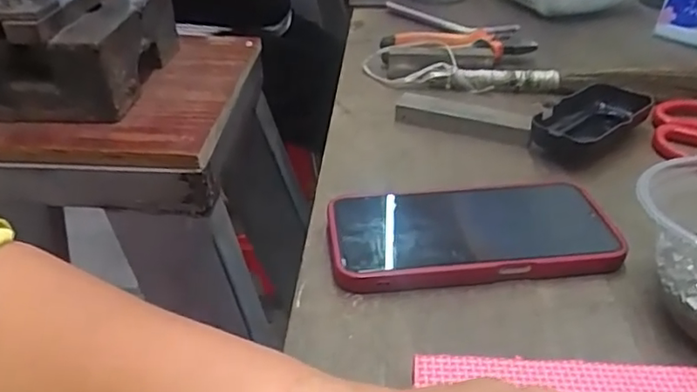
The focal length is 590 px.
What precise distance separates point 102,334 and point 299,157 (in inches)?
33.25

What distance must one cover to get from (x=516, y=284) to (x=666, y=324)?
7.7 cm

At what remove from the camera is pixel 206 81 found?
65.1cm

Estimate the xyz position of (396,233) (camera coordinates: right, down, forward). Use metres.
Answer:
(0.028, 0.022, 0.347)

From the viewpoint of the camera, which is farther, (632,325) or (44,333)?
(632,325)

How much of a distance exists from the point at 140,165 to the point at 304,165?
534mm

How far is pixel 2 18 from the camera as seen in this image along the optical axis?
51.7 centimetres

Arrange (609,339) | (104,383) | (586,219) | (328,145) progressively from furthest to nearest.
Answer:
(328,145), (586,219), (609,339), (104,383)

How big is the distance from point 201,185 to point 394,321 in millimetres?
286

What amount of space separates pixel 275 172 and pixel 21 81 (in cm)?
35.2

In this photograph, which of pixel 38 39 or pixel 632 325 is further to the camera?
pixel 38 39

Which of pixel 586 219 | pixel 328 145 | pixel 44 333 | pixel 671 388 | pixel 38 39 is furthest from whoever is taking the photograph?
pixel 38 39

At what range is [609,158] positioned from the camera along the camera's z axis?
1.445 ft

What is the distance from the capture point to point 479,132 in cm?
46.9

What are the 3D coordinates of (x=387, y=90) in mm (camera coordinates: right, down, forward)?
(36, -98, 548)

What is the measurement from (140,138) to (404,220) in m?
0.30

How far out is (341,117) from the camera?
506 millimetres

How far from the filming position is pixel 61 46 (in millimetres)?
525

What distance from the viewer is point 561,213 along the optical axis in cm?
36.3

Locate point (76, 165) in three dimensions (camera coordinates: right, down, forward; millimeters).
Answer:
(-244, -28, 532)

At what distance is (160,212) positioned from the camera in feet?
1.84

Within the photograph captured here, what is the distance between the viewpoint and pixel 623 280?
1.092 feet
